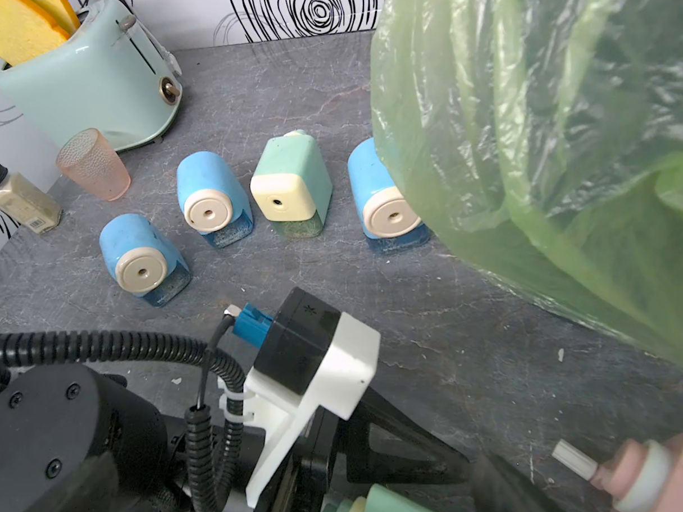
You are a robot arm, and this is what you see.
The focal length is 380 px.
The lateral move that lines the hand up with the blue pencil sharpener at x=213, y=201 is 83 mm to the left.
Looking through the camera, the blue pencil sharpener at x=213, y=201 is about 373 mm away.
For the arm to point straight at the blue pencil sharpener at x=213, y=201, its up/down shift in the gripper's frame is 30 mm down.
